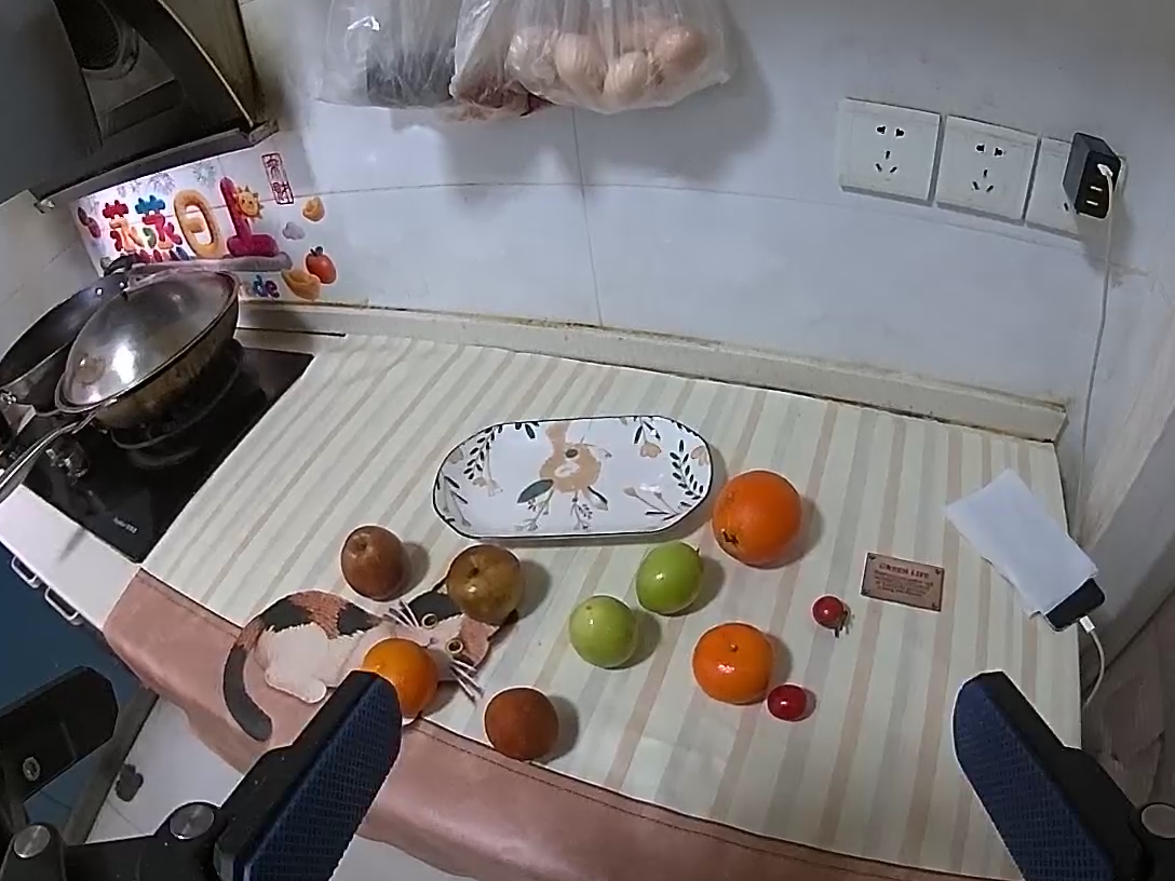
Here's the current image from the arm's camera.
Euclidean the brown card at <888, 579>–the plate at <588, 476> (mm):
309
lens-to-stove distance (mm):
708
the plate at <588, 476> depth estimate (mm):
671
